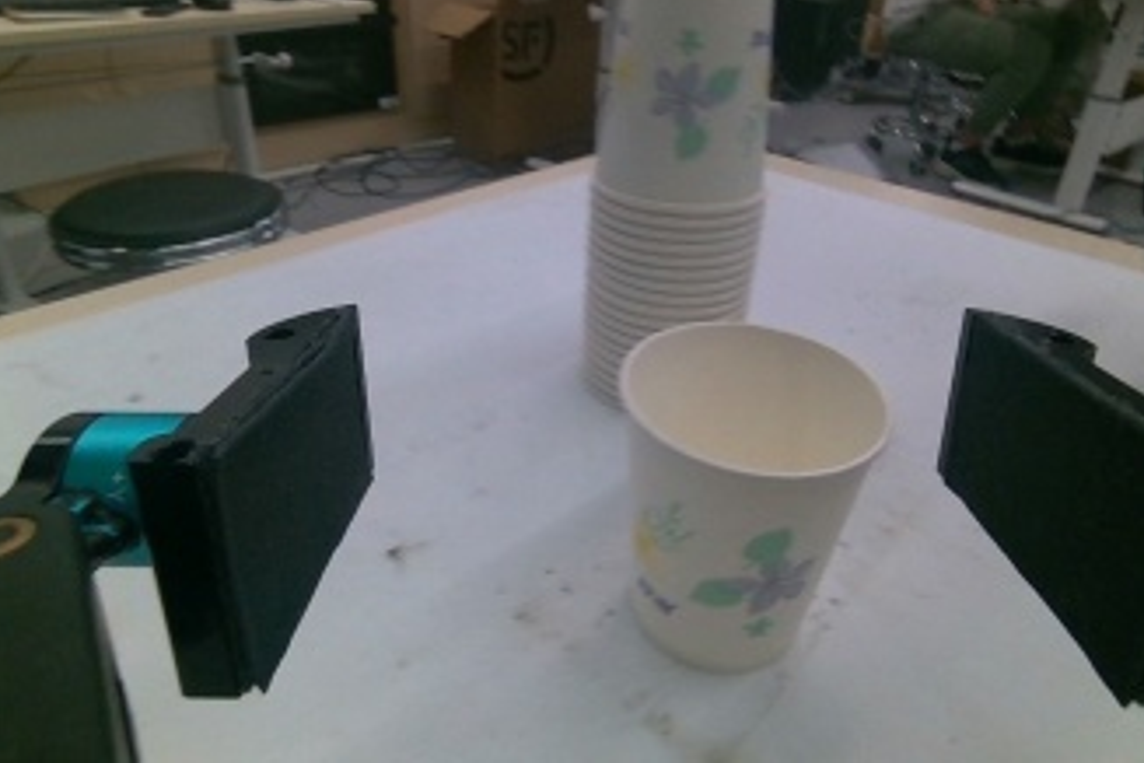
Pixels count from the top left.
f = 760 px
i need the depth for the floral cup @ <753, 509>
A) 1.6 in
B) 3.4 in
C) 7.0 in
C
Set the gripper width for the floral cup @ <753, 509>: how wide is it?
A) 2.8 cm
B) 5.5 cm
B
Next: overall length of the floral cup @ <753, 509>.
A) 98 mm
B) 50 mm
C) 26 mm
A
